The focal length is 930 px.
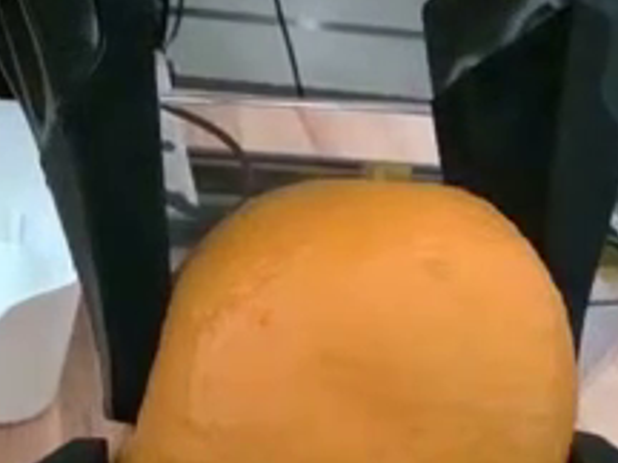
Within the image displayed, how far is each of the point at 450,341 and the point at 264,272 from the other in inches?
0.78

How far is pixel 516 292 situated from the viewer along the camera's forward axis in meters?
0.098

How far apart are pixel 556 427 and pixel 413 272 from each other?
22 millimetres

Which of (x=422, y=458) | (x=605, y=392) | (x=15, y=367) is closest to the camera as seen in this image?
(x=422, y=458)

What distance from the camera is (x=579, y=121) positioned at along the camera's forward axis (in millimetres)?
121

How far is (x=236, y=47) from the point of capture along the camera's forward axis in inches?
101.43

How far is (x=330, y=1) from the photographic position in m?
2.936

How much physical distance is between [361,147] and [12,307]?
35.2cm

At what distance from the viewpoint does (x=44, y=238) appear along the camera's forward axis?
0.454 m

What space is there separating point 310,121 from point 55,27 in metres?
0.560

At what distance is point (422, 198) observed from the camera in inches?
4.07

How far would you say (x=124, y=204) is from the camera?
0.104 metres

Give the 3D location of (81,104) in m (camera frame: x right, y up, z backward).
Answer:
(-0.025, 0.014, -0.102)

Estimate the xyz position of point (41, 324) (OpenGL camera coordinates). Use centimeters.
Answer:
(-10.3, -3.6, -34.9)

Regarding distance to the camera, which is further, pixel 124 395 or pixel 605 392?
pixel 605 392

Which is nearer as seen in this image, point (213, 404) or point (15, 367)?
point (213, 404)

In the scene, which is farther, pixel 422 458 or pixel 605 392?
pixel 605 392

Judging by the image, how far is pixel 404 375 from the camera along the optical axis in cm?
9.1

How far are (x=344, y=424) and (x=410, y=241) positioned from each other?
0.020 meters

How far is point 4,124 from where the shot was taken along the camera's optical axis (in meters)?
0.432

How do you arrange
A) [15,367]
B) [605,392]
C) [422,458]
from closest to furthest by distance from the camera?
1. [422,458]
2. [15,367]
3. [605,392]

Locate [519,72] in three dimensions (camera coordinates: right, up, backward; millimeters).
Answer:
(28, 21, -132)
